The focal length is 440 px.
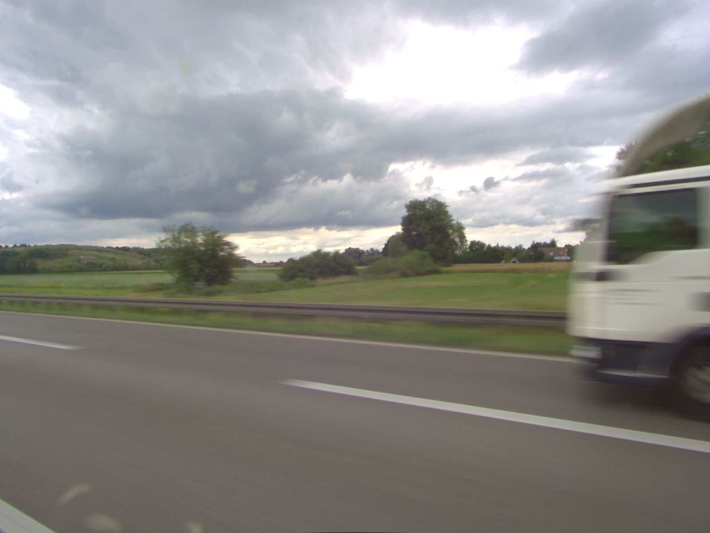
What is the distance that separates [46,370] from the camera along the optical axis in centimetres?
707

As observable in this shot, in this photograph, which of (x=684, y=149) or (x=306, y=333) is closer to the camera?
(x=684, y=149)

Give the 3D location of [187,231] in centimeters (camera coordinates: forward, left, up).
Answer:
(5357, 2071, 416)

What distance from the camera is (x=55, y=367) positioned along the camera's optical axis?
23.8ft

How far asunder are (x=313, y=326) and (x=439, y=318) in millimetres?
3832

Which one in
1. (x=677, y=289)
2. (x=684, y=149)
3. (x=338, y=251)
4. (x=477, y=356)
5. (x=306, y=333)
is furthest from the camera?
(x=338, y=251)

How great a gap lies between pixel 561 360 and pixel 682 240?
3701mm

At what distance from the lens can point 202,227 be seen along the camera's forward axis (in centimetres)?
5327

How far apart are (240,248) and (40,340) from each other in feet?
142

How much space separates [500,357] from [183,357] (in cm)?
589

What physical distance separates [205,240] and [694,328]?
162 ft

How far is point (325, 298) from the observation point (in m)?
29.2

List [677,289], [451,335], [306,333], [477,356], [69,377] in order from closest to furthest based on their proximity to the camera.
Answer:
[677,289] < [69,377] < [477,356] < [451,335] < [306,333]

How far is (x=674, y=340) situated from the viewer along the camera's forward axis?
4.46m

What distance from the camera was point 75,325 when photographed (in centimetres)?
1373

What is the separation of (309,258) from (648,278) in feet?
212

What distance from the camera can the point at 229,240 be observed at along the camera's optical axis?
51005 mm

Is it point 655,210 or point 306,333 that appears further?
point 306,333

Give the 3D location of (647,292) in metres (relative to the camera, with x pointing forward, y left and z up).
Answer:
(4.60, -3.08, -0.26)

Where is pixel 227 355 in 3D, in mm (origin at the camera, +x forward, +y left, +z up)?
(8329, 2444, -1644)

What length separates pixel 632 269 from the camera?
497 centimetres

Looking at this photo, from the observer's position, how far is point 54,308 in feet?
67.5
